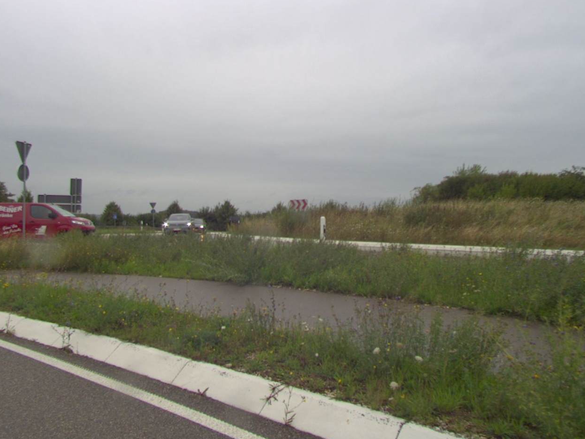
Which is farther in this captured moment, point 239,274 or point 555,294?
point 239,274

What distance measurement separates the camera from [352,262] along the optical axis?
9.23 metres

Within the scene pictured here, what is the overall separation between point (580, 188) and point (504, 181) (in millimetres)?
4795

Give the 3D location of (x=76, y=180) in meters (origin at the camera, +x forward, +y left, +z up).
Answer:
(25.17, 12.03, 2.09)

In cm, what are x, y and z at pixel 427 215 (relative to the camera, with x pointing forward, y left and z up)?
(2191, -613, 19)

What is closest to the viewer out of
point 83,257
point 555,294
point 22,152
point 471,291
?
point 555,294

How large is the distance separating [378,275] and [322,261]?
1.29 m

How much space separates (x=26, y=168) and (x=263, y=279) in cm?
1199

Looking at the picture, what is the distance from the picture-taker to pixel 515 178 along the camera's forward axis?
3391 cm

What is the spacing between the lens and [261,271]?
9.01 metres

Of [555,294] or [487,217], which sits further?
[487,217]

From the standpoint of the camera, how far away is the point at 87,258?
1127cm

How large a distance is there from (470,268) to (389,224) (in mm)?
15695

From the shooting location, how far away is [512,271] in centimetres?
703

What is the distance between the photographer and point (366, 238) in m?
21.2

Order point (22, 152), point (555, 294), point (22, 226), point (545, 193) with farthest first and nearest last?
point (545, 193) → point (22, 226) → point (22, 152) → point (555, 294)

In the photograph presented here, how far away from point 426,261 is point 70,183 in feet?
73.2

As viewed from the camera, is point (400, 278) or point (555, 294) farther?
point (400, 278)

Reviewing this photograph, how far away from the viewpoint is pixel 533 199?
105 feet

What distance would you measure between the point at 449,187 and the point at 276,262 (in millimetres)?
29737

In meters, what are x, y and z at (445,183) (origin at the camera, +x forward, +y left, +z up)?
(37.47, -11.93, 2.76)

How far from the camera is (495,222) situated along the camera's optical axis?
21.3m

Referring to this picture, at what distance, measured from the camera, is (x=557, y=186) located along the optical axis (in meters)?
32.7
